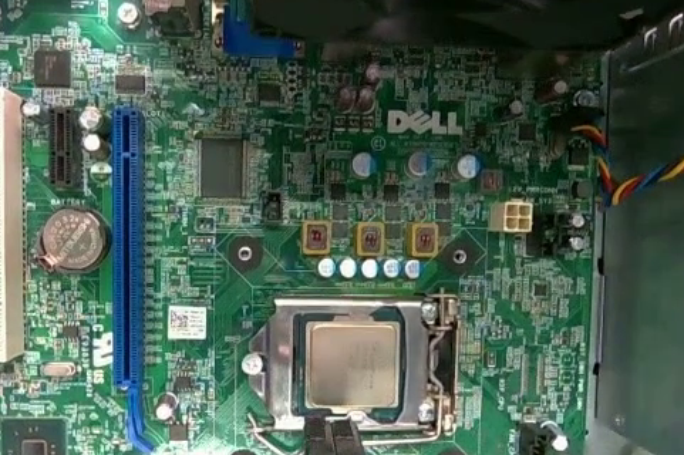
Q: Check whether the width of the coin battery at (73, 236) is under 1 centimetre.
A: no
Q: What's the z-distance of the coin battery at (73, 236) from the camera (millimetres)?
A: 185
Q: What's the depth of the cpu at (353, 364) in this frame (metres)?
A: 0.193
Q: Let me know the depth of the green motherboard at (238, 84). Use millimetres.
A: 191
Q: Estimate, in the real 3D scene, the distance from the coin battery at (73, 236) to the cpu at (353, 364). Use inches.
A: 4.0
